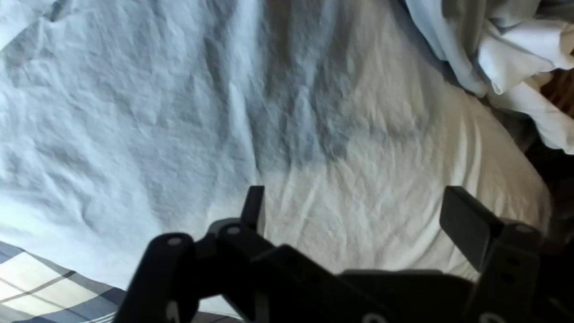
<question>Give an estimate of the distance between pixel [468, 27] and pixel [421, 260]. In inches, please.</question>
<answer>Roughly 9.8 inches</answer>
<question>how about pixel [421, 260], is it farther than 20 inches from the camera</question>
<answer>No</answer>
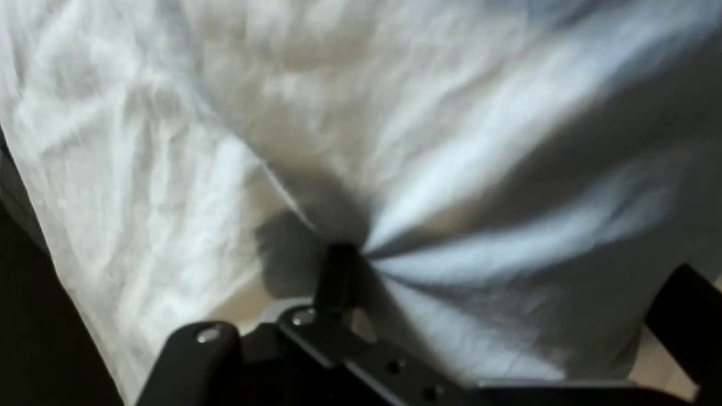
<question>Give an estimate of the distance between pixel [543, 13] and pixel [158, 95]. In inches, please.</question>
<answer>Roughly 4.3 inches</answer>
<question>how about pixel [543, 13], is it farther than 2.4 inches from the camera</question>
<answer>Yes</answer>
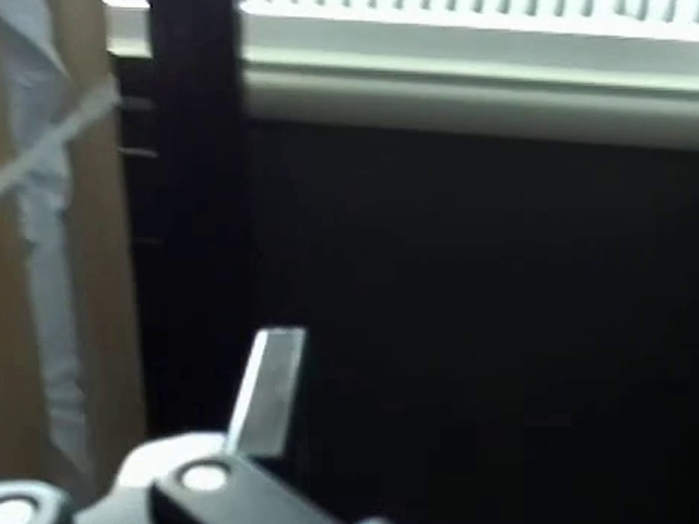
<question>Give an estimate of the distance between pixel [391, 233] and pixel [603, 503]. In inches, please.</question>
<answer>Roughly 12.7 inches</answer>
<question>how about pixel [61, 515], is it farther than 7.5 inches from the camera</question>
<answer>No</answer>
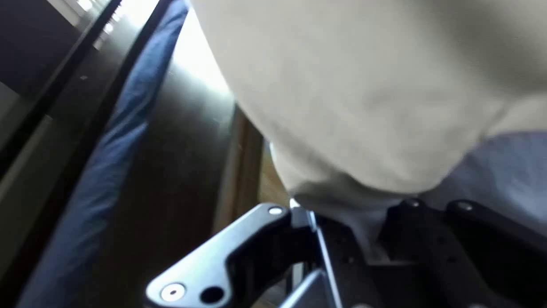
<question>Give an estimate of the distance between pixel [201, 279] and pixel [394, 221]. In inches, please.</question>
<answer>Roughly 2.5 inches</answer>
<question>how about pixel [402, 212], is it farther than 10 inches from the camera</question>
<answer>No</answer>
